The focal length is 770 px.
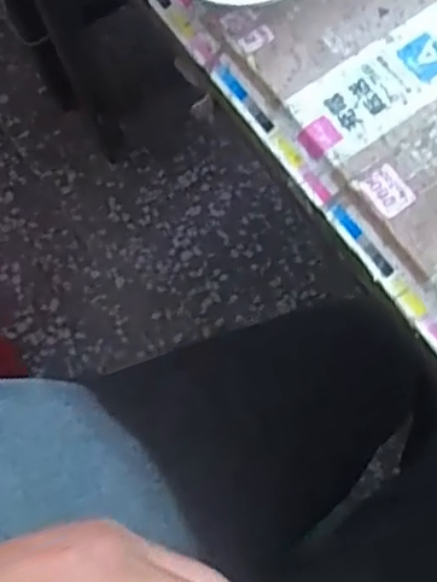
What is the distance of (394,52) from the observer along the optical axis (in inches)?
12.67

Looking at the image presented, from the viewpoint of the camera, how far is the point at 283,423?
0.569 m

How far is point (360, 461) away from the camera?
558mm

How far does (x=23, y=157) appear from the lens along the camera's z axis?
109.2 cm

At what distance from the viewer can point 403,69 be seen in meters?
0.319

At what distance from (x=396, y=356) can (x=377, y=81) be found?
285 millimetres

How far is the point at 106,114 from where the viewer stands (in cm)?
109.9

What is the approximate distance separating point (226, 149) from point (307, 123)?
2.497 feet

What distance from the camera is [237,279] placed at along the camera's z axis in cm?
103.5

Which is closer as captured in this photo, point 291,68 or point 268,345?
point 291,68

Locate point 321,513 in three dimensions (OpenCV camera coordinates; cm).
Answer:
(7.1, 14.7, 55.2)

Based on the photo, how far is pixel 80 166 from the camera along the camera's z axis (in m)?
1.095

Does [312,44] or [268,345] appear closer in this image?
[312,44]

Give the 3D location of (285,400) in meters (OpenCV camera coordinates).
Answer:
(0.049, 0.075, 0.568)

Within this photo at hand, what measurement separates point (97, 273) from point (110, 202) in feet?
0.337

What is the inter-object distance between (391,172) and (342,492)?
30.6 centimetres

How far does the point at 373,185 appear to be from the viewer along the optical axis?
0.306 m

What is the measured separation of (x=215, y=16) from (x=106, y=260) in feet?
2.420

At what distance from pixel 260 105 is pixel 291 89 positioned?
15 mm

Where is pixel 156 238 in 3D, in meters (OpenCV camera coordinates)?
(-0.083, -0.073, 1.050)
